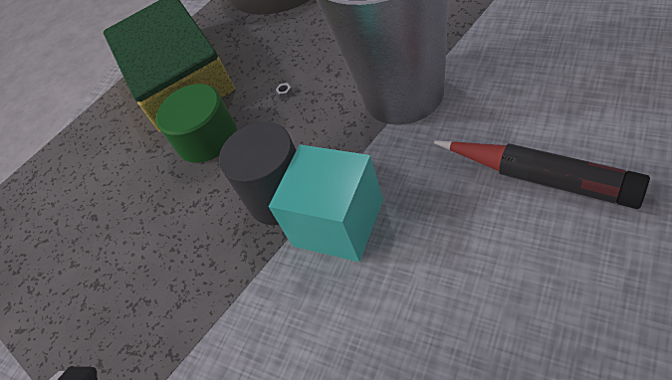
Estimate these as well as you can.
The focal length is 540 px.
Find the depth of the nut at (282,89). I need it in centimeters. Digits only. 38.1
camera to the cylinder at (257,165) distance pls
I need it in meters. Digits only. 0.286
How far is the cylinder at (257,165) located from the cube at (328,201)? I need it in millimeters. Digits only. 46
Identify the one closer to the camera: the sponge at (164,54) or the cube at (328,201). cube
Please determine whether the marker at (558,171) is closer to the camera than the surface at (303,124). Yes.
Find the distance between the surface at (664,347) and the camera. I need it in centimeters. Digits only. 23.2
